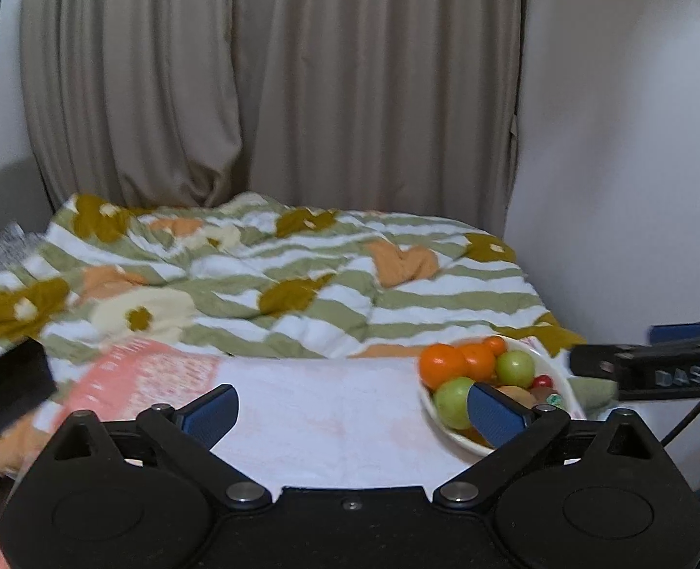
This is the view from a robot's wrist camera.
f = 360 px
**Which of the two, the spot at pixel (394, 378) or the spot at pixel (277, 106), is further from the camera?**
the spot at pixel (277, 106)

**Depth to the spot at pixel (221, 223), please. Report lengths in metres. No need to be exact.**
1.2m

**Pick the nearer of the bowl @ (563, 389) and the spot at pixel (347, 69).**
the bowl @ (563, 389)

**So how far away from us is the spot at pixel (486, 195) in this picture? Report lengths in metres. No need to be exact.**
1.5m

